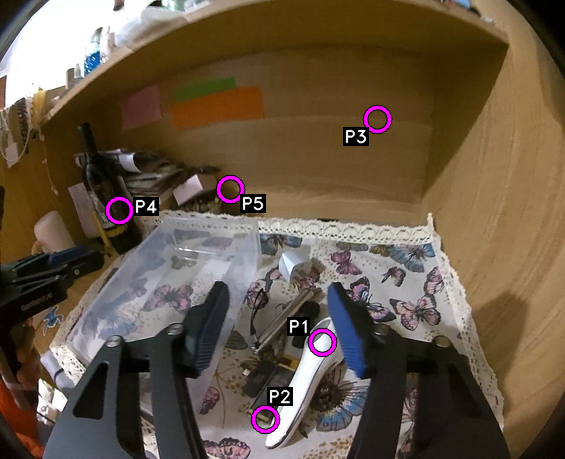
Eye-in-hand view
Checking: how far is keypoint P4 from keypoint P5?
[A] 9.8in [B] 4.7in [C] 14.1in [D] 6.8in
A
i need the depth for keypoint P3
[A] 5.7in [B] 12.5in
B
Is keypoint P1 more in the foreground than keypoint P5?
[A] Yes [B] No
A
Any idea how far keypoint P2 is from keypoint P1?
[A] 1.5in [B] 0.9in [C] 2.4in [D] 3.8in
D
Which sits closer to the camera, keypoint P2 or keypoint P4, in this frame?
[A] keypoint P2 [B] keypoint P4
A
